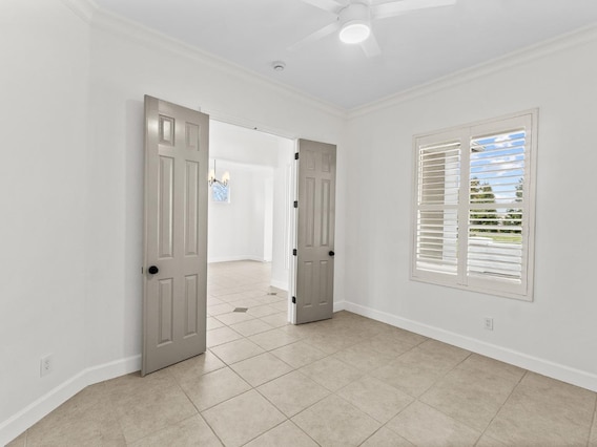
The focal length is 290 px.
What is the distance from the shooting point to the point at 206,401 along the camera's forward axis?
2.19m

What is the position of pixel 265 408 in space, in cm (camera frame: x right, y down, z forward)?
(-25, 137, 213)

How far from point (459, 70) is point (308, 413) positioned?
3.71 m

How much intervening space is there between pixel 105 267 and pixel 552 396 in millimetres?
3851

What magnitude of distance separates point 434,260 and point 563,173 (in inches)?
57.4

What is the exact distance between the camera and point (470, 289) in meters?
3.20

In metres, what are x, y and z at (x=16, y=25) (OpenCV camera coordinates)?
(-1.77, -1.24, 1.78)

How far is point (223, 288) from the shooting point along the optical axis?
226 inches

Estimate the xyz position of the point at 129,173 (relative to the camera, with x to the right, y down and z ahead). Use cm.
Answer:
(-150, -44, 254)

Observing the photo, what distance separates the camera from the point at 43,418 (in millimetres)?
1950

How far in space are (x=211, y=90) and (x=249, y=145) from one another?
10.7 ft

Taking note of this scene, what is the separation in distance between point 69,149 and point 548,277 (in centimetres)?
426

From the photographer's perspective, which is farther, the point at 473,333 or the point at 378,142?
the point at 378,142

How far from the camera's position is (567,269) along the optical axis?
8.62 ft

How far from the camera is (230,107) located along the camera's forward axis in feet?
10.5

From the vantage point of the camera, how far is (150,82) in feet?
8.69

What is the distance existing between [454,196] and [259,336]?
283 centimetres

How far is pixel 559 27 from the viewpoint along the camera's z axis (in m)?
2.50

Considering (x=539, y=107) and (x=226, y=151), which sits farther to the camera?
(x=226, y=151)

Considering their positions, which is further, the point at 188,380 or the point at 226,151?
the point at 226,151

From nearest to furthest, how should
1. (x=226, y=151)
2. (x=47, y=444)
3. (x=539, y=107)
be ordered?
1. (x=47, y=444)
2. (x=539, y=107)
3. (x=226, y=151)

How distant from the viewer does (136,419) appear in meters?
1.97

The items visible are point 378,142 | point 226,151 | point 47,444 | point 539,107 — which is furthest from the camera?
point 226,151
